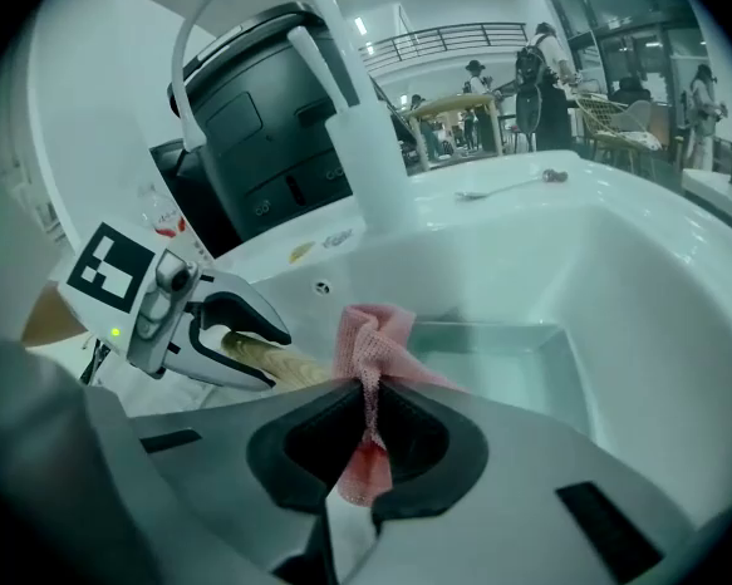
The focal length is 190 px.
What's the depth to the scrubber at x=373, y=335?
10.6 cm.

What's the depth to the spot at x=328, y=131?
13.2 cm.

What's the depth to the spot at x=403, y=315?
11.6 cm.

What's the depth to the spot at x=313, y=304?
23.0 cm.

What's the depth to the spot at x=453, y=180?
18.5 cm.

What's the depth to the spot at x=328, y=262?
19.2 cm.

